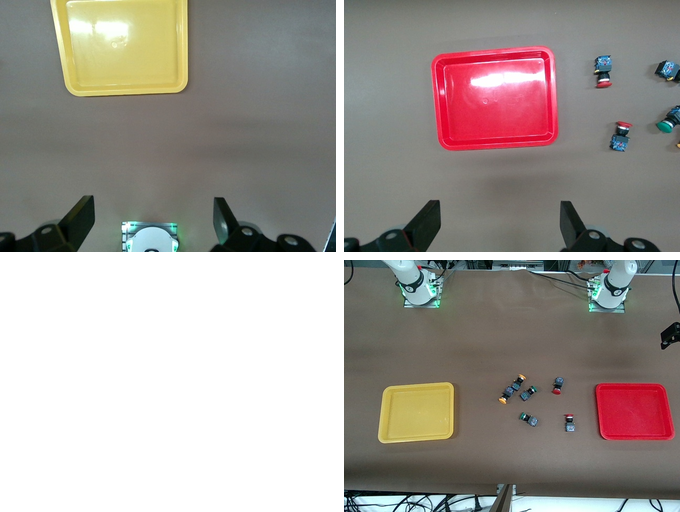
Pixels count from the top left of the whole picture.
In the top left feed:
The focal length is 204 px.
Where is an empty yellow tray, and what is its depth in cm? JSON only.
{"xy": [123, 47], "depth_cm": 55.1}
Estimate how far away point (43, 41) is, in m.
0.542
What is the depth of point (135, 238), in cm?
69.8
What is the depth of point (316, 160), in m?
0.669
